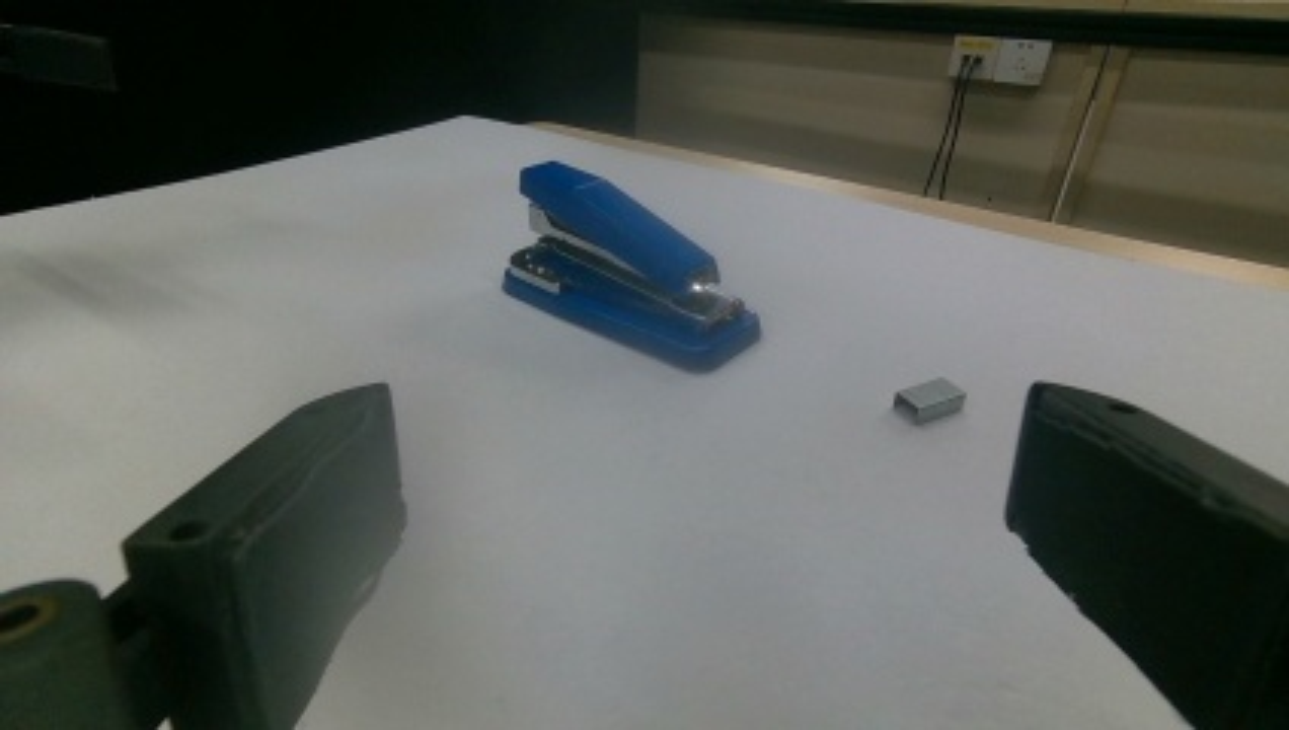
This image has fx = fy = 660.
- need width of the blue stapler
Measure in mm. Digits only.
= 56
